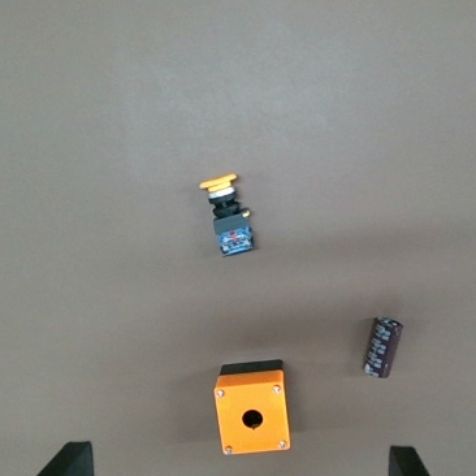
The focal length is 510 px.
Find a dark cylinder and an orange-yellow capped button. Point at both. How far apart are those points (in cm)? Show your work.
Dark cylinder: pixel (384, 347), depth ≈ 54.3 cm
Orange-yellow capped button: pixel (229, 215), depth ≈ 51.3 cm
Gap in the image plane ≈ 21.5 cm
Depth gap = 54.3 - 51.3 = 3.0 cm
Total distance = √(gap in the image plane² + depth gap²) = √(21.5² + 3.0²) = 21.7 cm
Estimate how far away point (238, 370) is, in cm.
56.5
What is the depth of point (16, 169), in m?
0.526
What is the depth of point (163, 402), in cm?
58.7
